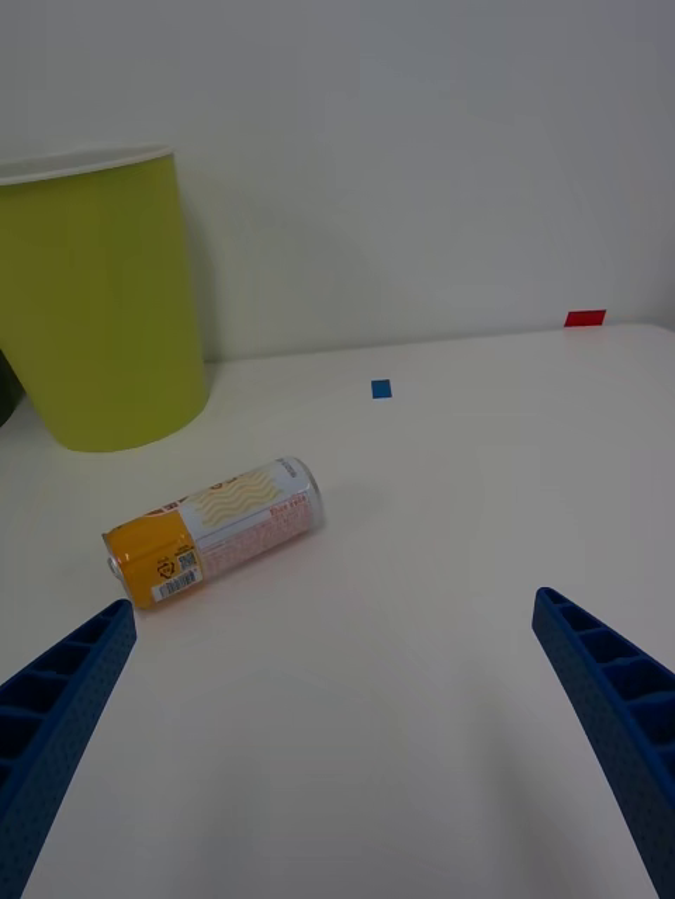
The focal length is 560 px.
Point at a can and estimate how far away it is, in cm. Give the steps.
Pixel: (215, 530)
Edge pixels: (117, 575), (314, 483)
Size in pixels = sqrt((314 - 117)^2 + (575 - 483)^2) = 217 px
Real size: about 13.1 cm
Distance from the camera = focal length * real size / size in pixels = 560 * 13.1 / 217 = 33.8 cm
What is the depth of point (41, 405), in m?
0.484
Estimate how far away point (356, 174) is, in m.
0.537
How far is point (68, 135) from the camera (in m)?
0.507
